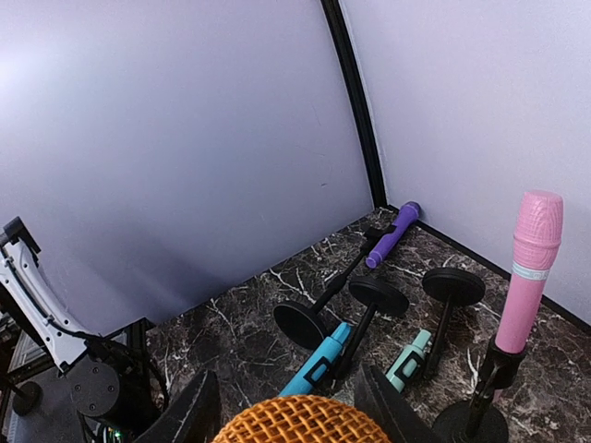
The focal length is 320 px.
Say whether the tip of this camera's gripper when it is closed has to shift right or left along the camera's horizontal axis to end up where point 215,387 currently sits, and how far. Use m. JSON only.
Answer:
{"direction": "left", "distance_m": 0.023}

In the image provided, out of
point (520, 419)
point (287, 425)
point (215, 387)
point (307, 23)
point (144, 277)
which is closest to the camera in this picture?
point (287, 425)

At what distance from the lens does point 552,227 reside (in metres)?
0.186

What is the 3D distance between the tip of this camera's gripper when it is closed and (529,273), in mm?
230

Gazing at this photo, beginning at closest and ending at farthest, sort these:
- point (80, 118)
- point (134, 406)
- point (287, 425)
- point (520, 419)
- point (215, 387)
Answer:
1. point (287, 425)
2. point (215, 387)
3. point (134, 406)
4. point (520, 419)
5. point (80, 118)

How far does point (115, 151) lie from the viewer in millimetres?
574

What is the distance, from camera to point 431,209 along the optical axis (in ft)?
2.293

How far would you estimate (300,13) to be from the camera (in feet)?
2.011

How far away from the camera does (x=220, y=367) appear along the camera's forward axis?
1.816 feet

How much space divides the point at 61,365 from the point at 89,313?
1.502ft

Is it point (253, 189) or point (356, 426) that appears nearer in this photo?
point (356, 426)

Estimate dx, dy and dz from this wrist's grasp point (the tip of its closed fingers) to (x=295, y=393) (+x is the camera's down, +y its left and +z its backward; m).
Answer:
(0.202, -0.013, -0.329)

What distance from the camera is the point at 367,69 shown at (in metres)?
0.666

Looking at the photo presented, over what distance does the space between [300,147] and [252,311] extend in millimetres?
396

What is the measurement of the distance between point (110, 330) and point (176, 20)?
0.757 m

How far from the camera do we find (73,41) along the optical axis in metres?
0.449

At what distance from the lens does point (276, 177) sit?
0.748m

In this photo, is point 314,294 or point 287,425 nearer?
point 287,425

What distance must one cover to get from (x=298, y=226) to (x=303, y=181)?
12.1cm

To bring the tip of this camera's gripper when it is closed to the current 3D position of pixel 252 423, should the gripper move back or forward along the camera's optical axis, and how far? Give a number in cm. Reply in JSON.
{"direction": "back", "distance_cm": 2.9}

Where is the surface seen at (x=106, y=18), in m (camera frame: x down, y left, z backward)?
(-0.397, 0.352, -0.460)

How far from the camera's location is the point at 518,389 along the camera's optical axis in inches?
13.07

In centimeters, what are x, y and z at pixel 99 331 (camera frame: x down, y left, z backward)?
(28.9, 49.4, -69.8)

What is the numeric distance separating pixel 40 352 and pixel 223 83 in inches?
37.52

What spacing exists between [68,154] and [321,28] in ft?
2.056

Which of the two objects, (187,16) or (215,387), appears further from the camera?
(187,16)

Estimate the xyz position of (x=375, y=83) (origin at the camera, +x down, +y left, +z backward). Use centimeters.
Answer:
(-32.0, -20.4, -66.6)
